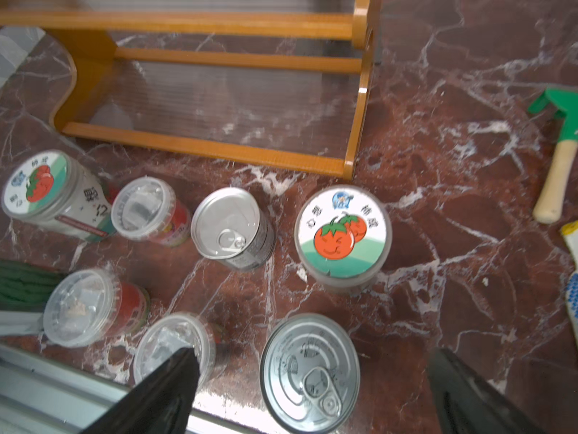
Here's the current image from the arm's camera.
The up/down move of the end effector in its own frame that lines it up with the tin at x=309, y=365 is 8.6 centimetres down.
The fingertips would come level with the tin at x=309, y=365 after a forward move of 5.6 centimetres.
